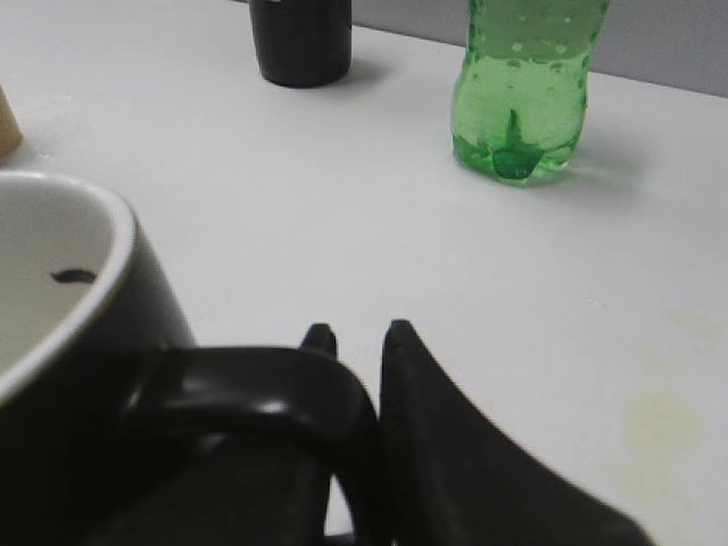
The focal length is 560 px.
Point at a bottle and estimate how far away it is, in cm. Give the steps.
Location: (519, 101)
Endpoints: (460, 75), (586, 96)
Span in the image = √((586 - 460)² + (96 - 75)²) = 128 px
Actual span ≈ 5.3 cm
Distance = focal length × actual span / span in the image = 560 × 5.3 / 128 = 23.2 cm
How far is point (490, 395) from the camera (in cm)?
16.5
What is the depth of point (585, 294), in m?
0.196
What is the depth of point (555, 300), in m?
0.193
